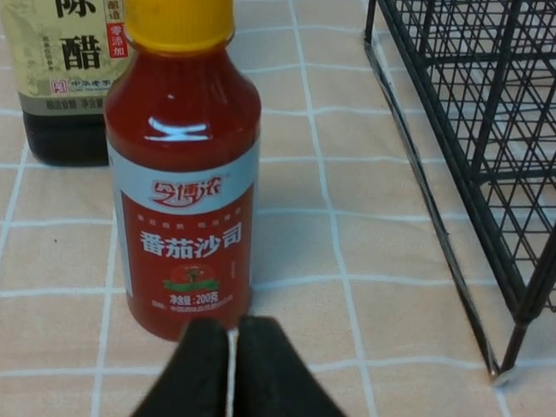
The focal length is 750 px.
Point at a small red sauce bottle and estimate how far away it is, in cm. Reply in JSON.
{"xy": [182, 112], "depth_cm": 20.8}
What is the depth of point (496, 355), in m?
0.275
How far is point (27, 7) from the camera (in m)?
0.295
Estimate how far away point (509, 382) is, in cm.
26.8
